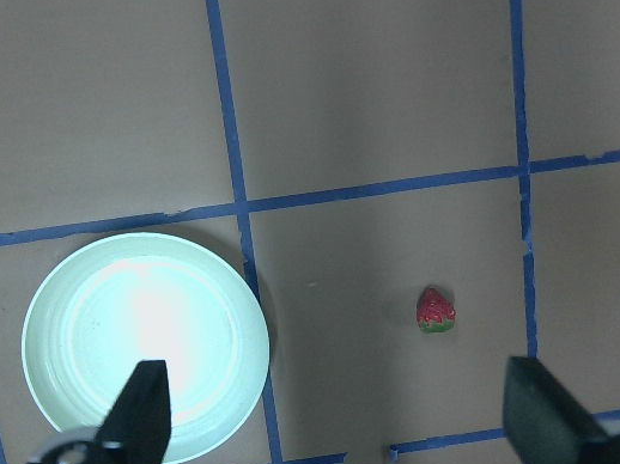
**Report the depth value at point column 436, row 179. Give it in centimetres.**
47.3 cm

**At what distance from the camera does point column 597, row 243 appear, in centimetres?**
49.4 cm

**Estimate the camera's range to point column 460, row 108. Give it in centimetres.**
46.6 cm

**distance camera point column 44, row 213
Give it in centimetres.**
45.0 cm

